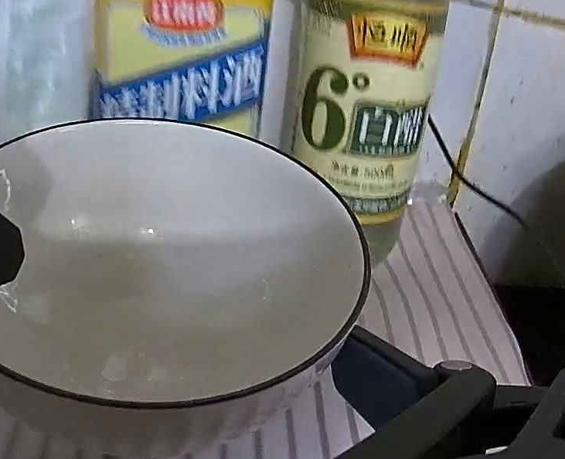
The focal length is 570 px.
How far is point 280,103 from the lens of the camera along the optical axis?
0.975 ft

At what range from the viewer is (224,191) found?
18.2 cm

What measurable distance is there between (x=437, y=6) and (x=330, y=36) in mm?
49

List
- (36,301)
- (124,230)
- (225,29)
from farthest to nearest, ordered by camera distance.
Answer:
(225,29) → (124,230) → (36,301)

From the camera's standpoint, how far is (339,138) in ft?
0.830

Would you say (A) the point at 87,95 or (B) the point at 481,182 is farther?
(B) the point at 481,182

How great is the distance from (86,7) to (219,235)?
0.156m

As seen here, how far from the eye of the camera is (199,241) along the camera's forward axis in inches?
7.18

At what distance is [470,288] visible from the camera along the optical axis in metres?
0.296

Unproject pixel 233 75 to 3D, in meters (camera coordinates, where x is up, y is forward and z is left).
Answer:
(0.063, 0.229, 0.019)

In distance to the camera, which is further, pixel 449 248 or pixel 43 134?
pixel 449 248

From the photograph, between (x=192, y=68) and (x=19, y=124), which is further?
(x=19, y=124)

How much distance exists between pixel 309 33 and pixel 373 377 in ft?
0.561

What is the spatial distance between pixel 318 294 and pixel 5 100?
19.1 cm

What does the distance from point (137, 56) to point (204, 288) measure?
0.342ft

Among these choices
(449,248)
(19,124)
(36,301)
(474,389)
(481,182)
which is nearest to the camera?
(474,389)

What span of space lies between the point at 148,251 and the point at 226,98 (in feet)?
0.278

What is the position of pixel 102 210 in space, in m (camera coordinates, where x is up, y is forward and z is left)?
(0.006, 0.177, 0.057)

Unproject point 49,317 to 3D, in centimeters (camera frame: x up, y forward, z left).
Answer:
(-2.6, 15.6, 6.7)

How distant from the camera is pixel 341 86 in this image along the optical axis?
241mm

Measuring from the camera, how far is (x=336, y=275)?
0.487 ft

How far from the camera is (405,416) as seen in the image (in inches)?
3.17

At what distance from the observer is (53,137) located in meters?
0.166
